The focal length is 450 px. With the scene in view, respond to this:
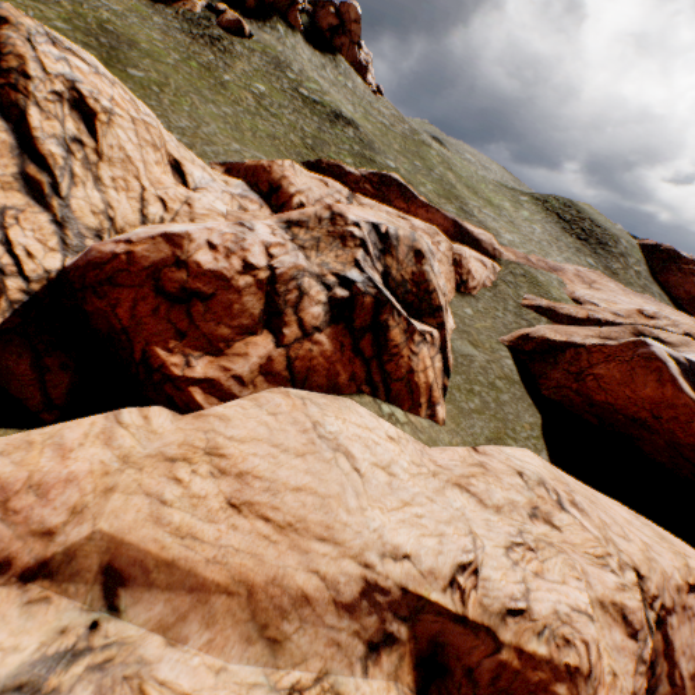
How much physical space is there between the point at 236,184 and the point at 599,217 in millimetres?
60401

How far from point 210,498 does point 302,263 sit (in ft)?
28.5

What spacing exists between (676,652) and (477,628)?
903 centimetres

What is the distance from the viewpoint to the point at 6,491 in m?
9.68

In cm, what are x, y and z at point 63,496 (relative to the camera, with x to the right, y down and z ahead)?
(-607, 318, 982)

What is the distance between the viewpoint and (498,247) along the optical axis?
38.4 meters

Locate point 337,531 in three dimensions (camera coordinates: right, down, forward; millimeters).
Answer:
(-230, 4415, 10773)

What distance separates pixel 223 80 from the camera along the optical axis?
41.3 meters

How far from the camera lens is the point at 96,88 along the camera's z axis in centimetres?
1752

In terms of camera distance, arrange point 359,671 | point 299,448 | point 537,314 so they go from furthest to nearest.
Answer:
1. point 537,314
2. point 299,448
3. point 359,671

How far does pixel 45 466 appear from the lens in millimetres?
10148

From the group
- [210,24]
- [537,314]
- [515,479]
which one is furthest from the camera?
[210,24]

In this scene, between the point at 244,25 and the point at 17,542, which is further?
the point at 244,25

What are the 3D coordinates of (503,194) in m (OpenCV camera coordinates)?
(21.03, -20.60, 59.29)

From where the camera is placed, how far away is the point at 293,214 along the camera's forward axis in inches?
715

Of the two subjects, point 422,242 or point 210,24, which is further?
point 210,24

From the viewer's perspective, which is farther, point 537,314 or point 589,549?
point 537,314

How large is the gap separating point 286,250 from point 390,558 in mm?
10844

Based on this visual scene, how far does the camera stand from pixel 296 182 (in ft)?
86.4

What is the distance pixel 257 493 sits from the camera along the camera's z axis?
35.7 feet

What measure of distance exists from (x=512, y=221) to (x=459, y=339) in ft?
103

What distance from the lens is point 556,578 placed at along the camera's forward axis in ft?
35.8

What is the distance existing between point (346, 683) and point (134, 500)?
5771mm
